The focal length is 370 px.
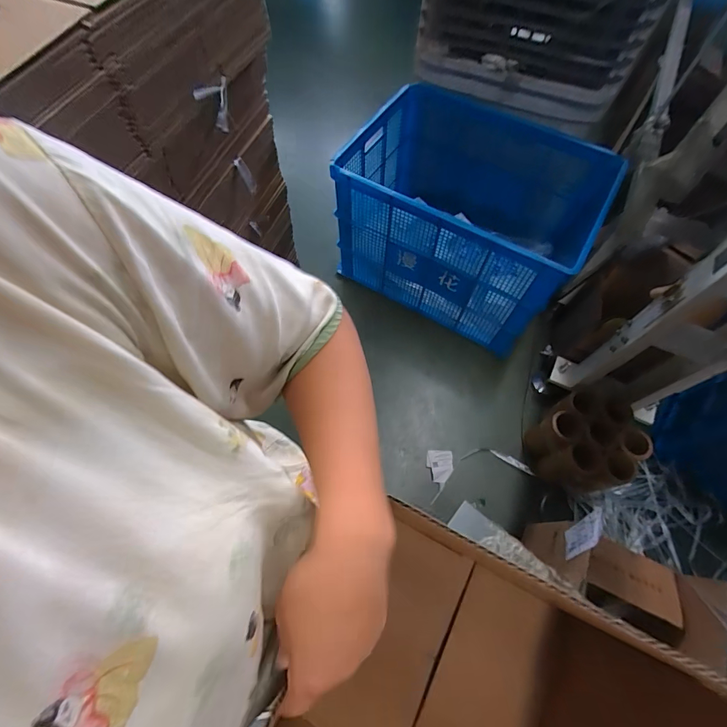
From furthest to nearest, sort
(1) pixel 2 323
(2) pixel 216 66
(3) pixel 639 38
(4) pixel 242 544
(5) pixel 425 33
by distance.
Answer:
(5) pixel 425 33, (3) pixel 639 38, (2) pixel 216 66, (4) pixel 242 544, (1) pixel 2 323

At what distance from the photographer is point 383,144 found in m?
1.307

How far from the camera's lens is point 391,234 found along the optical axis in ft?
4.010

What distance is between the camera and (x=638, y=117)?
1502mm

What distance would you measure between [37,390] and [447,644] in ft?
2.552

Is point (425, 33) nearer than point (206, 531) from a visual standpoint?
No

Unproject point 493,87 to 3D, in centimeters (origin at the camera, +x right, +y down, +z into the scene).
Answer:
(42.1, -89.0, 119.0)

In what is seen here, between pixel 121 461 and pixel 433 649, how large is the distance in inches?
27.42

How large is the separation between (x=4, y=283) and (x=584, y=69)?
1.514 metres

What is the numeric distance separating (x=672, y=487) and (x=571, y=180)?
1.074 meters

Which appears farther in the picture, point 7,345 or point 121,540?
point 121,540

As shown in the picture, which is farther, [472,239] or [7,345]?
[472,239]

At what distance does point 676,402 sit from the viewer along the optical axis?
1193 millimetres

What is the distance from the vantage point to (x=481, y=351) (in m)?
1.369

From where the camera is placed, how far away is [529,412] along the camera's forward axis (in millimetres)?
1272

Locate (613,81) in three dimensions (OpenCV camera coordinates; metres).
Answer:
(0.750, -0.848, 1.107)

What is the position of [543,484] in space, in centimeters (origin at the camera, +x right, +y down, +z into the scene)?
(56.4, 38.1, 115.6)

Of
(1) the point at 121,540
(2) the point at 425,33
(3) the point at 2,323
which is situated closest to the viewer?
(3) the point at 2,323

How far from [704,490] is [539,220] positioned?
105.1cm

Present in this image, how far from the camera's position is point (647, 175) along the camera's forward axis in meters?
0.896

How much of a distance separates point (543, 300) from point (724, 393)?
578 millimetres

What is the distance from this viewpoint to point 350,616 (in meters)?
0.208

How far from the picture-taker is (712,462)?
110.2cm
